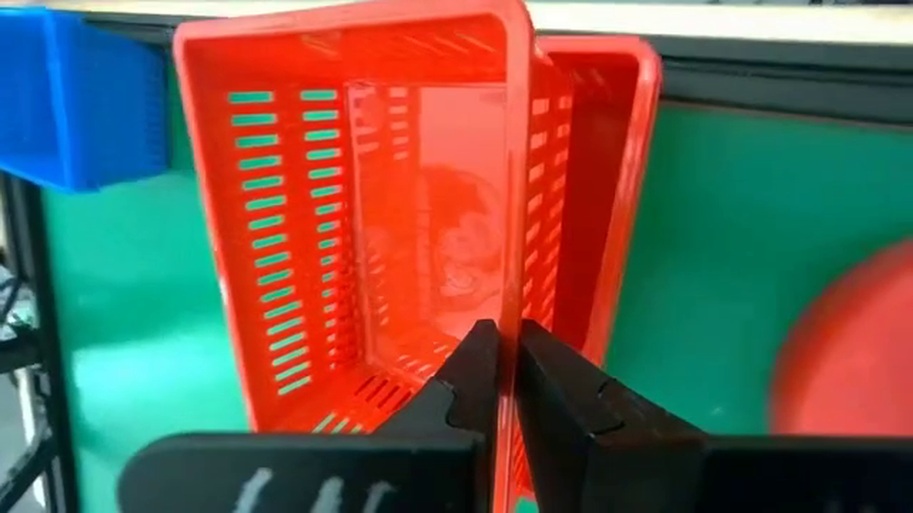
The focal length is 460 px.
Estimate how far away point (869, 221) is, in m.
0.150
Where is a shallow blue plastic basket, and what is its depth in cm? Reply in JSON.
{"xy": [83, 140], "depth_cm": 30.4}
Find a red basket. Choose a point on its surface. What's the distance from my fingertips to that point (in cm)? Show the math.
Where the fingertips would meet: pixel (504, 339), depth ~ 10.9 cm
Red basket: pixel (381, 121), depth ~ 17.8 cm
Ahead = object depth - fingertip depth = 17.8 - 10.9 = 6.9 cm
Right of the fingertips ~ -4.0 cm
Down from the fingertips ~ -7.2 cm
Total distance = sqrt(ahead**2 + right**2 + down**2) = sqrt(6.9**2 + (-4.0)**2 + (-7.2)**2) = 10.7 cm
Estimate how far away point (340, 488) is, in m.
0.036
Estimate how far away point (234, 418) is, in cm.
38.5
